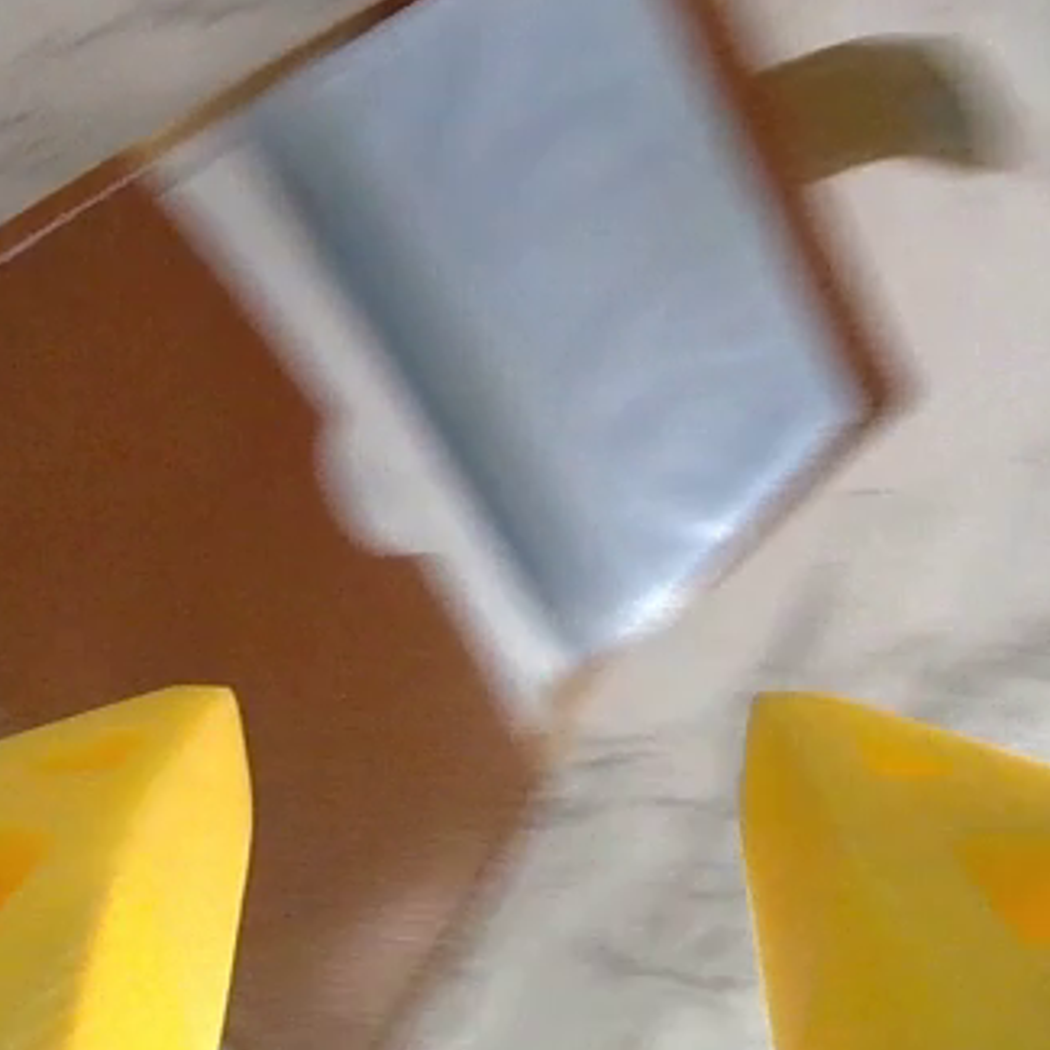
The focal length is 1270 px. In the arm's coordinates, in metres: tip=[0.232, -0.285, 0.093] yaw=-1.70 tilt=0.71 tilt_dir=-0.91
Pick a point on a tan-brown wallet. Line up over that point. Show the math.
Tan-brown wallet: at (101, 466)
Spot straight below the gripper: (195, 576)
Error right in the image ≈ -0.012 m
Error up in the image ≈ 0.015 m
Image right, in the arm's axes = (cos(yaw), sin(yaw)) = (cos(-1.70), sin(-1.70)) = (-0.129, -0.992)
Image up, in the arm's axes = (-sin(yaw), cos(yaw)) = (0.992, -0.129)
Move = error right · image right + error up · image up = -0.012 · (-0.129, -0.992) + 0.015 · (0.992, -0.129) = (0.016, 0.010) m
New position = tip + move = (0.232, -0.285) + (0.016, 0.010) = (0.248, -0.275) m
Distance to move = √(0.016² + 0.010²) = 0.019 m
Lined up to begin with (within 0.02 m)? 0.019 < 0.02, so yes
